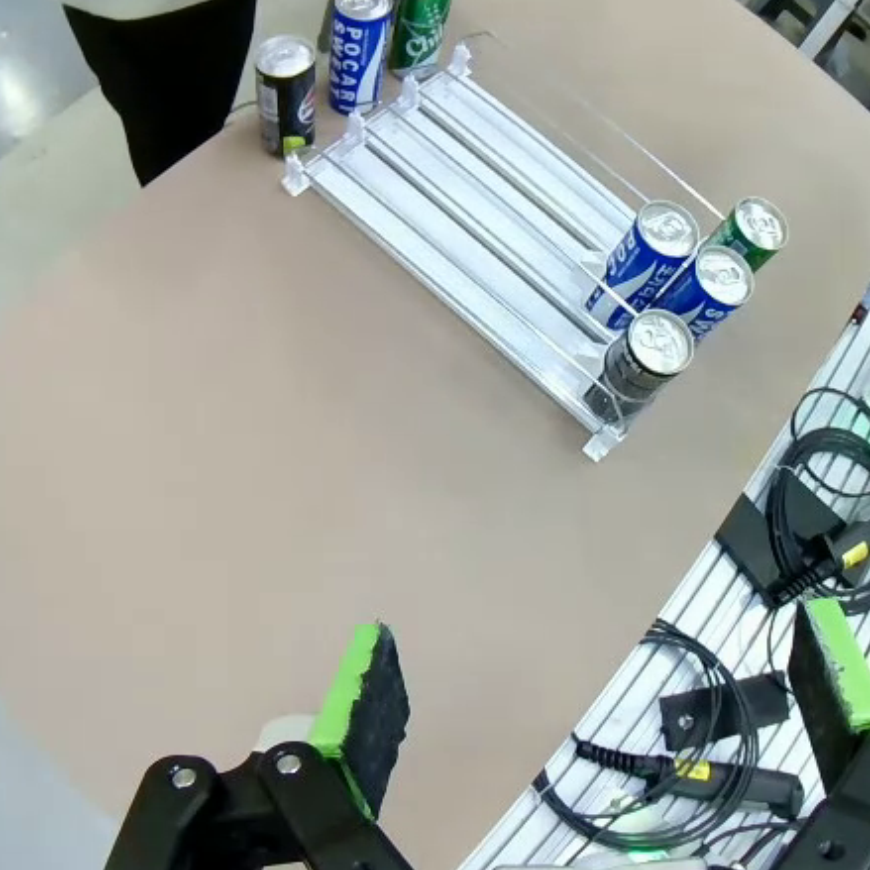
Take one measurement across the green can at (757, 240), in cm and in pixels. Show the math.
True size: about 4.9 cm
Edge pixels: (729, 216), (774, 255)
Apparent size = sqrt((774 - 729)^2 + (255 - 216)^2) = 60 px
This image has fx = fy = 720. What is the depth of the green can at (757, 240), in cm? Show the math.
Distance from the camera = focal length * true size / apparent size = 720 * 4.9 / 60 = 58.8 cm
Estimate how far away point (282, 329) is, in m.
0.569
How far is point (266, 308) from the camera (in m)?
0.570
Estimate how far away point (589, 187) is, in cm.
69.9
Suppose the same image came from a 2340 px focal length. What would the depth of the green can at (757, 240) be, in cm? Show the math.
Distance from the camera = focal length * true size / apparent size = 2340 * 4.9 / 60 = 191.1 cm
